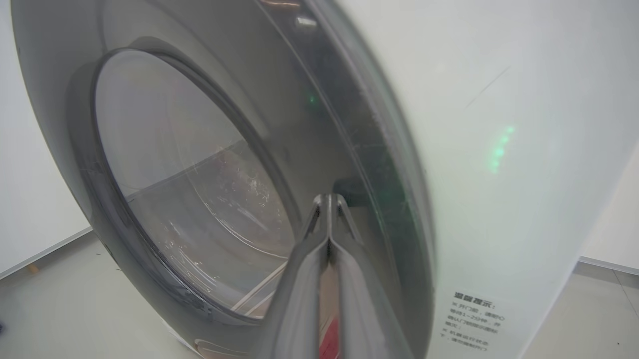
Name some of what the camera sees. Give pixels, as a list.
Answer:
- door [199, 174]

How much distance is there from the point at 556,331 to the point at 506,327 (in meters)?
0.626

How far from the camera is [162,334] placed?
1.928 ft

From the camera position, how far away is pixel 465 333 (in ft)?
0.492

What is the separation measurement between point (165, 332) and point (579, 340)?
0.961 metres

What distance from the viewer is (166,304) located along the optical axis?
0.319m

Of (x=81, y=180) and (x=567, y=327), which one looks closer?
(x=81, y=180)

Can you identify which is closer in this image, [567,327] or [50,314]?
[567,327]

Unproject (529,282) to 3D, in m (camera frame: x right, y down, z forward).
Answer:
(0.103, 0.041, 0.116)

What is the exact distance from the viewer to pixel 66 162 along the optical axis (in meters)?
0.260

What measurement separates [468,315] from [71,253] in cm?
126.9

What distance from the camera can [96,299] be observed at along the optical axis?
0.708 m

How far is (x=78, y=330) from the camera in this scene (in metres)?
0.614

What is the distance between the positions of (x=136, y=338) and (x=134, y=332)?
24 millimetres

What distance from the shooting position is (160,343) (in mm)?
571

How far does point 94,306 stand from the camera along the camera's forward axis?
2.238ft

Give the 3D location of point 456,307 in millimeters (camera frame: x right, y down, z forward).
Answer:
(83, 66, 146)
